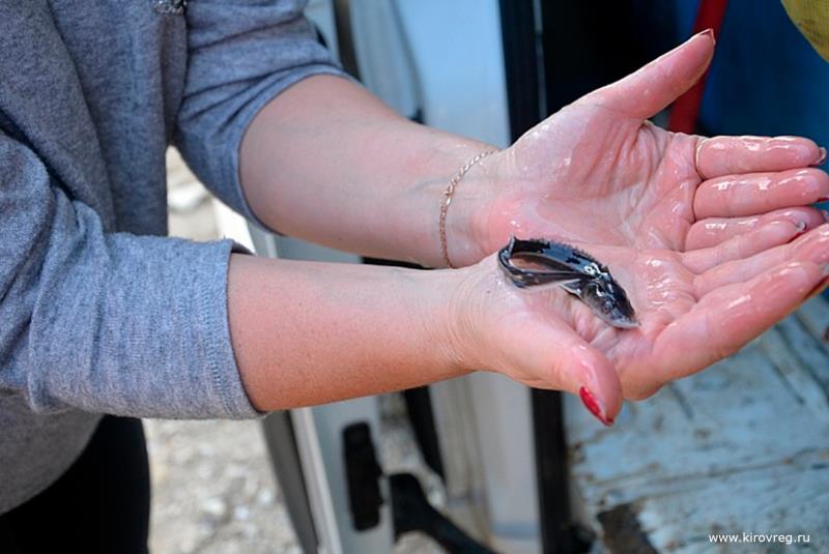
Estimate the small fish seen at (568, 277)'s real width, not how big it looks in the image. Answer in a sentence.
It measures about 19 mm.
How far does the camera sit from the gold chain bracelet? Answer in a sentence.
The depth is 808 mm.
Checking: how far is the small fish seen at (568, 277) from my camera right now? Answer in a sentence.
That's 703 mm.
